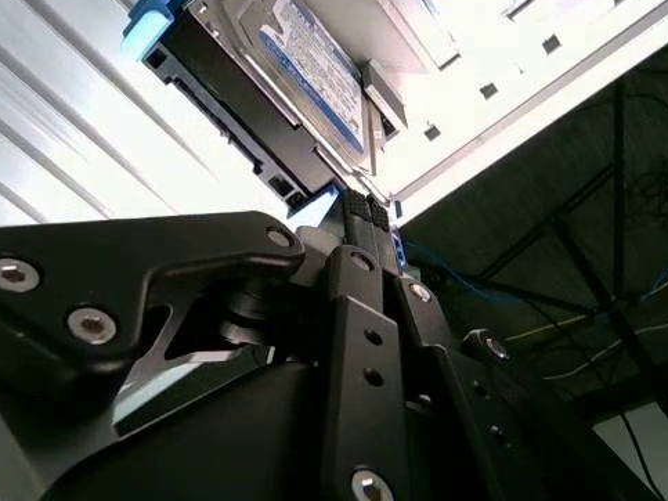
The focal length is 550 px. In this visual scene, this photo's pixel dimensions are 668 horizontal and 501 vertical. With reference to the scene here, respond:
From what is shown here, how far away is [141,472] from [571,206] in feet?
4.44

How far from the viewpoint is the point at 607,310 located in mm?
1032

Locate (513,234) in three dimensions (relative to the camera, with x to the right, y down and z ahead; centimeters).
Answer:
(43.2, -3.8, 133.0)

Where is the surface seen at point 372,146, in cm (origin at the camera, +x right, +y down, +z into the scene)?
(1.6, -4.4, 23.2)

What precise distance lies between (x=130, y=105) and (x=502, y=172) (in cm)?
105.1

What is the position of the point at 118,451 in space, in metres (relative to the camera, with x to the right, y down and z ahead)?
(-0.026, 0.024, 0.063)

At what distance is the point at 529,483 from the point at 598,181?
1.31 m

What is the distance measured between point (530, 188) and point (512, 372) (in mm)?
1236

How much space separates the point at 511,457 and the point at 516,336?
1.51m

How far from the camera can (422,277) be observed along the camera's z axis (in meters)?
1.40

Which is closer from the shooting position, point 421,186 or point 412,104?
point 412,104

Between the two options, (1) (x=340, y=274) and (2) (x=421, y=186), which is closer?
(1) (x=340, y=274)

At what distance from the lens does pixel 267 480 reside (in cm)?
6.8

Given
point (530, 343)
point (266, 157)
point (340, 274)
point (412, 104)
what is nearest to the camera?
point (340, 274)

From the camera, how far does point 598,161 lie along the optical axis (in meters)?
1.23

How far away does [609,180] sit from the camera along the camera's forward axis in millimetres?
1244

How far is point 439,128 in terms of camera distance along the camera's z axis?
1.096 feet

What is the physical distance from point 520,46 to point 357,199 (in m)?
0.20

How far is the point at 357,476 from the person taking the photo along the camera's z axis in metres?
0.07

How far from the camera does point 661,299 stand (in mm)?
1455

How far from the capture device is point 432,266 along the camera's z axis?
138.1 cm

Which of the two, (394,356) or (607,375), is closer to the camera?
(394,356)

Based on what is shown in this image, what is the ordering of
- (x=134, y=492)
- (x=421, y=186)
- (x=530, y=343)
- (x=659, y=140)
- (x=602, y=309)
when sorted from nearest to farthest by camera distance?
(x=134, y=492), (x=421, y=186), (x=602, y=309), (x=659, y=140), (x=530, y=343)
